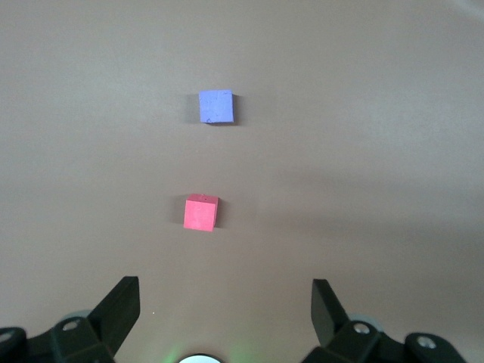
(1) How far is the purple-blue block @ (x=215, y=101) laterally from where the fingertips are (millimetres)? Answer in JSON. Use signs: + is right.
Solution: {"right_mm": -44}
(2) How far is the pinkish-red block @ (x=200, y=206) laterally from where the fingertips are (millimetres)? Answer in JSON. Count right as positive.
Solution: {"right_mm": -78}
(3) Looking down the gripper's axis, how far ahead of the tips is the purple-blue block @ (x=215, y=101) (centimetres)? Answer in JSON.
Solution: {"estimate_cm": 40.7}
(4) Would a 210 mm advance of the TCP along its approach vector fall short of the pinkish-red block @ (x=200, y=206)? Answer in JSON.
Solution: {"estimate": true}
